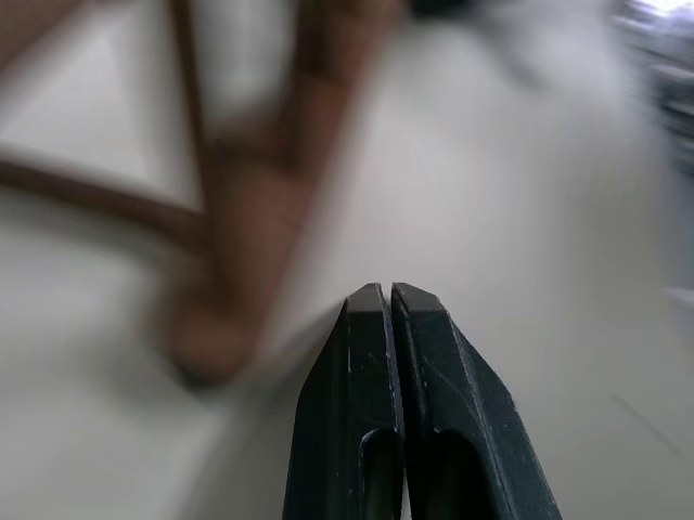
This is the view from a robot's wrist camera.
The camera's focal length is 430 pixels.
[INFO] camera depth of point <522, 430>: 2.4in.
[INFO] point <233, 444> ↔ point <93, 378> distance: 1.2in.
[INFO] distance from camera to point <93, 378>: 3.3in.
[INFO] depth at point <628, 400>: 3.8in.
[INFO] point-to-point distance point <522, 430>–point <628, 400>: 2.0in.
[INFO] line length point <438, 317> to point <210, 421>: 1.9in.
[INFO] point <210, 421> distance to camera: 3.3in.
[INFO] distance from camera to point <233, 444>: 3.2in.
